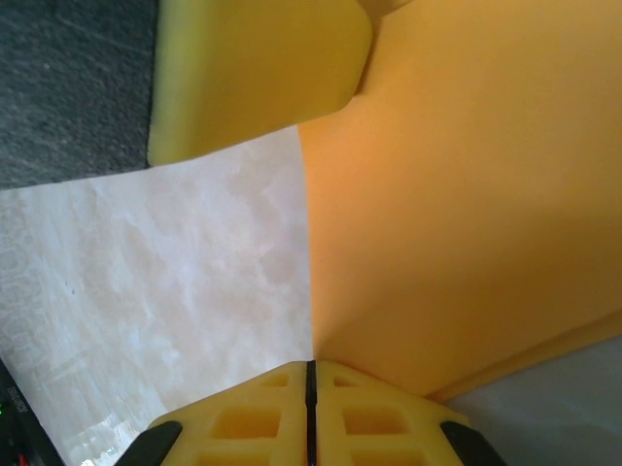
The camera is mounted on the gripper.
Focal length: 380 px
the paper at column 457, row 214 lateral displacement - Right: 2.4 cm.
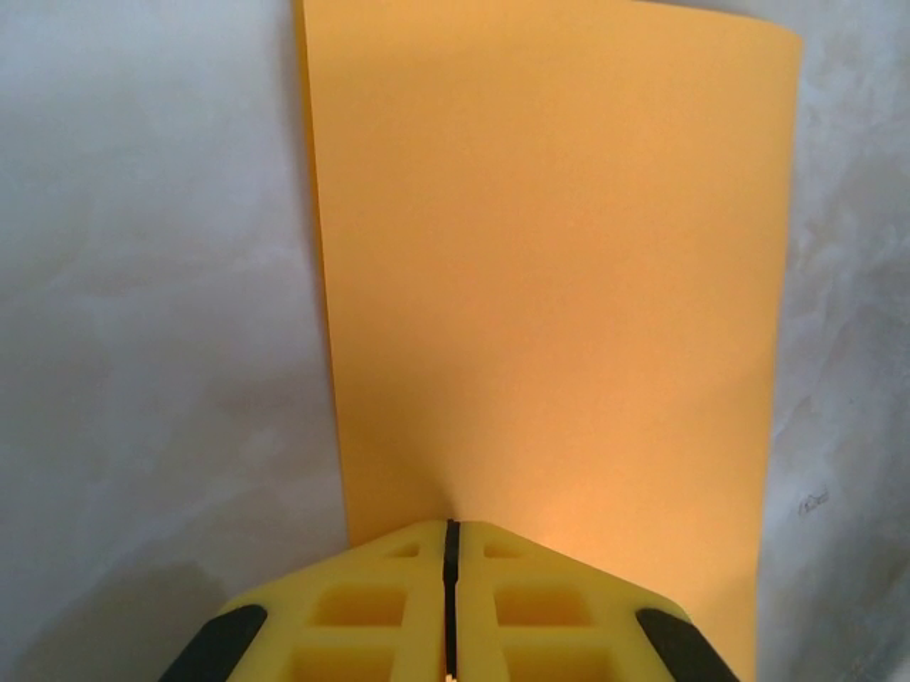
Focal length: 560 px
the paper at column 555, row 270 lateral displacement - Right: 1.8 cm.
